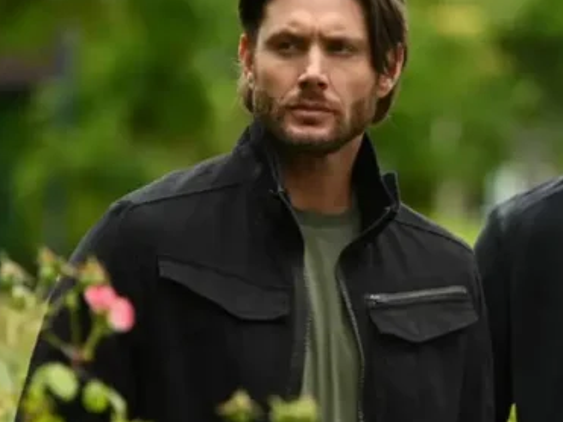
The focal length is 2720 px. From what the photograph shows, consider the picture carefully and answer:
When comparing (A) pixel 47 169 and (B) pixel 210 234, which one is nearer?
(B) pixel 210 234

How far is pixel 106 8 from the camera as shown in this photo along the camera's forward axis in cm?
3635

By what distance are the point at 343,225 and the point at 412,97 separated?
36.8 metres

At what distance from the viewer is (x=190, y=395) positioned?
3895 mm

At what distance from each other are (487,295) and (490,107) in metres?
44.7

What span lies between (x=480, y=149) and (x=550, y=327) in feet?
149

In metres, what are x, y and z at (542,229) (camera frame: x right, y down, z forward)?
(0.44, 0.03, 4.60)

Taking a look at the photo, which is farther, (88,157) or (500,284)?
(88,157)

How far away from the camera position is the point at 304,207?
4.08m

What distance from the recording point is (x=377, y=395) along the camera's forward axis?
12.9 ft

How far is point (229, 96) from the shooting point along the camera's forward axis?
35.6 metres

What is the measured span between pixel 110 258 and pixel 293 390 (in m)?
0.33

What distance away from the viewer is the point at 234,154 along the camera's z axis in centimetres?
408

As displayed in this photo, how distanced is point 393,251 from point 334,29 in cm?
35

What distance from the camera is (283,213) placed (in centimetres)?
400

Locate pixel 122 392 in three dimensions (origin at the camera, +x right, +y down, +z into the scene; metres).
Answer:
(-0.23, 0.26, 3.88)

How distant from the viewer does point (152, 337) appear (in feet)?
12.8

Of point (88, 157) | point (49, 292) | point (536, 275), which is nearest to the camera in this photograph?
point (49, 292)

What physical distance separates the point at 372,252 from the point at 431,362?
188mm

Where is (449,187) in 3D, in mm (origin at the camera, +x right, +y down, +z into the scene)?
(3654, -513, 58893)

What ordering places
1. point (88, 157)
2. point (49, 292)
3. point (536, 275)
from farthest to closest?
point (88, 157) → point (536, 275) → point (49, 292)

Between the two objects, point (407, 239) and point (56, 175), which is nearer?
point (407, 239)

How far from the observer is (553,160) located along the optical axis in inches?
2127
